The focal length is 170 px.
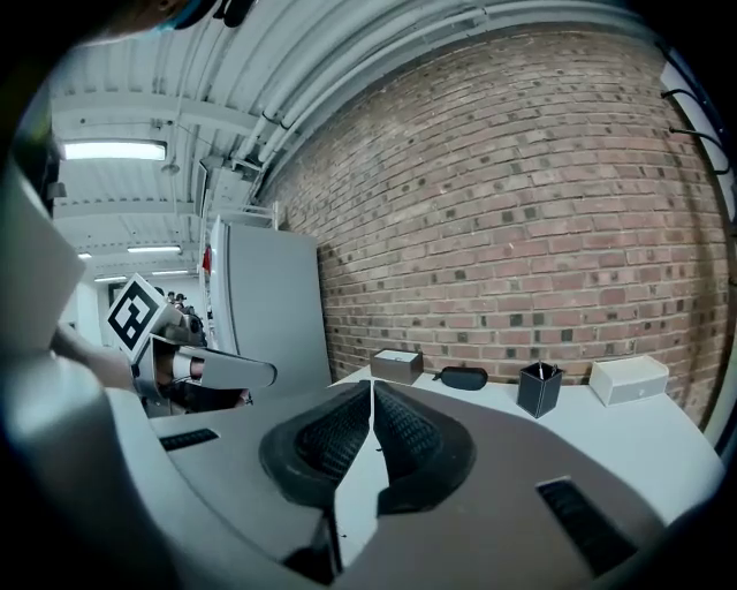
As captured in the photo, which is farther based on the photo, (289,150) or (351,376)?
(289,150)

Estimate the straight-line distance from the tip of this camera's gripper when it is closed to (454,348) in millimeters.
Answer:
636

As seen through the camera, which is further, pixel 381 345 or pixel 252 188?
pixel 252 188

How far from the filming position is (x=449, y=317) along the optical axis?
2.087 ft

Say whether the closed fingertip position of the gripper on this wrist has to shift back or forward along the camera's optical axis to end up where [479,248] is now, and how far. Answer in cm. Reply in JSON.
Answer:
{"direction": "forward", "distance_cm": 44.2}

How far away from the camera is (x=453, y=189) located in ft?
1.895

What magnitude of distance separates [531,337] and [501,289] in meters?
0.194

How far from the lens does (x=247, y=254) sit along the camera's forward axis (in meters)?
0.685

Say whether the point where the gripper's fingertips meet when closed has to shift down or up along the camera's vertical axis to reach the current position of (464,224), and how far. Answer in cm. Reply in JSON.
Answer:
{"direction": "up", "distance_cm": 31.5}

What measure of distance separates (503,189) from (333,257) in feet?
2.928

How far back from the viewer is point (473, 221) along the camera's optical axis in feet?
1.802

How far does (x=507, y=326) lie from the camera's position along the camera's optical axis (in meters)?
0.509

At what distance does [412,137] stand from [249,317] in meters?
1.116

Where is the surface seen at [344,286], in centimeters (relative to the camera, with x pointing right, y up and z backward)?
(-15.4, 5.1, -97.2)

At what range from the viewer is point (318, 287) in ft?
3.280

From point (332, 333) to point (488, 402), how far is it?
896 mm

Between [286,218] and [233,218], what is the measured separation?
17.78 inches

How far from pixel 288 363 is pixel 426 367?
0.672 m

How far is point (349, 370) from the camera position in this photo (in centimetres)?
100.7

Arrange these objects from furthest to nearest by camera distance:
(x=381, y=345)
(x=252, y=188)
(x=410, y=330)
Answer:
1. (x=252, y=188)
2. (x=381, y=345)
3. (x=410, y=330)

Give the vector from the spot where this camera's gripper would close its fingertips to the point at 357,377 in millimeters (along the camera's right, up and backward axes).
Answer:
(-58, -311, -624)

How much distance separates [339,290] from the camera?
39.55 inches

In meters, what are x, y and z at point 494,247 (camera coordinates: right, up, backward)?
(0.421, 0.166, -0.518)

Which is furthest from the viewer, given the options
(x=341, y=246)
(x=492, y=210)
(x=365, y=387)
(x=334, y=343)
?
(x=334, y=343)

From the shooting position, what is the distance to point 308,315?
0.931 m

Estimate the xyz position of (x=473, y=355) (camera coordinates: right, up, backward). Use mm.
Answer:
(382, -226, -583)
